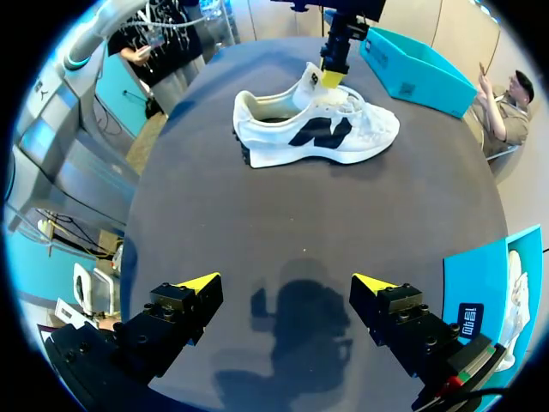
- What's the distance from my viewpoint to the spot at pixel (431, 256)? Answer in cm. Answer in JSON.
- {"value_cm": 22.0}
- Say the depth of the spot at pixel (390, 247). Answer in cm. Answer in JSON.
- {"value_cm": 23.6}
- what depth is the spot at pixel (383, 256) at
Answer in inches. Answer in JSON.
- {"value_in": 9.2}
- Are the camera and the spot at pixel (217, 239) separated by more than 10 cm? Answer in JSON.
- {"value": true}
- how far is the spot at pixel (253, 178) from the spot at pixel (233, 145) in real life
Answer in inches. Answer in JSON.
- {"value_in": 3.7}
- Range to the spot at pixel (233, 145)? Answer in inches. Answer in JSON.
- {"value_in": 13.0}
